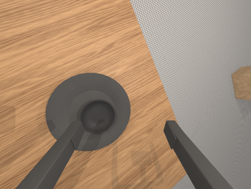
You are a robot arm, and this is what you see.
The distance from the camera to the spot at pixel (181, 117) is 1.3 metres.
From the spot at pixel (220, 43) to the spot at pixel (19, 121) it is 2.0 metres.
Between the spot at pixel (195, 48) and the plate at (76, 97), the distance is 1.5 metres.
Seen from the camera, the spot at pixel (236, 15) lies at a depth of 1.4 metres.
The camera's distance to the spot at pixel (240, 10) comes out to 1.4 metres.
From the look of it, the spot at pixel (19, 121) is 0.2 metres from the camera.
